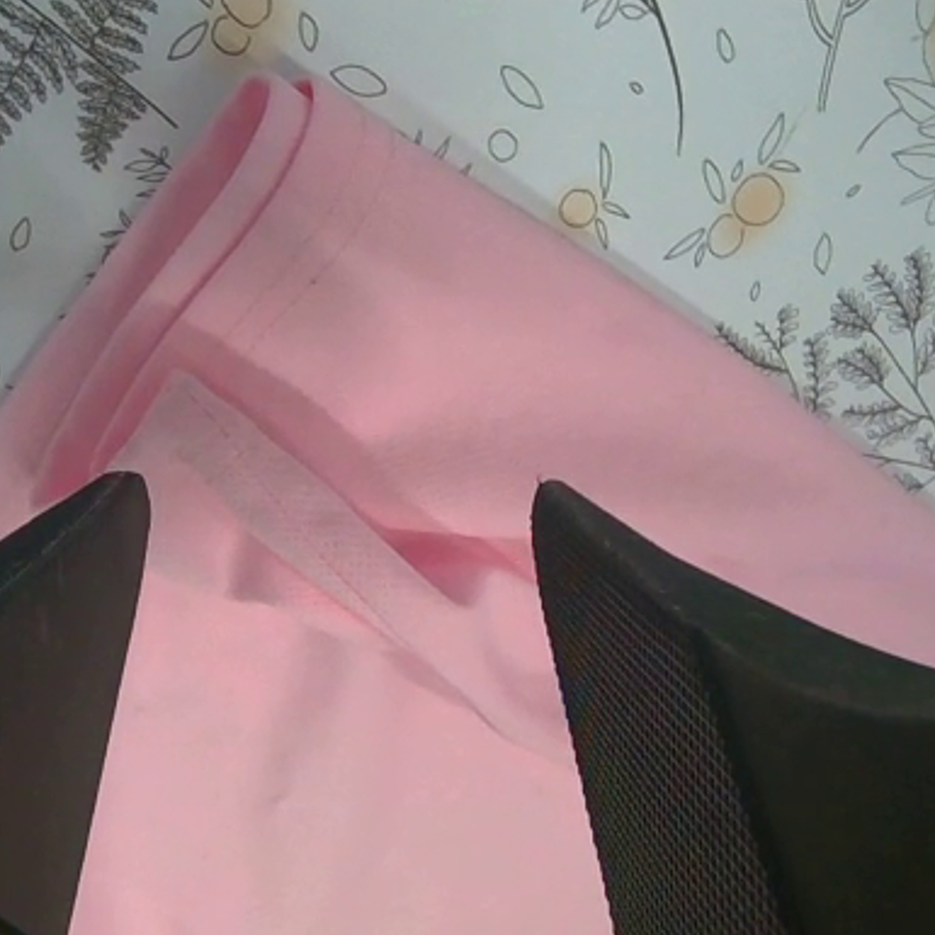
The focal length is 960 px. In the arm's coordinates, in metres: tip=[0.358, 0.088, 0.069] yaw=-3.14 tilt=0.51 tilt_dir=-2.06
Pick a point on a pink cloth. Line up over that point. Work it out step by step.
Pink cloth: pixel (341, 353)
Spot straight below the gripper: (276, 383)
Gap right in the picture ~ 0.013 m
Gap up in the picture ~ 0.006 m
Picture right, in the arm's axes = (cos(yaw), sin(yaw)) = (cos(-3.14), sin(-3.14)) = (-1.000, -0.002)
Picture up, in the arm's axes = (-sin(yaw), cos(yaw)) = (0.002, -1.000)
Move = gap right * picture right + gap up * picture up = 0.013 * (-1.000, -0.002) + 0.006 * (0.002, -1.000) = (-0.013, -0.006) m
New position = tip + move = (0.358, 0.088) + (-0.013, -0.006) = (0.345, 0.082) m
Length of the move = sqrt((-0.013)**2 + (-0.006)**2) = 0.014 m
Lined up before the move (within 0.02 m)? 0.014 < 0.02, so yes
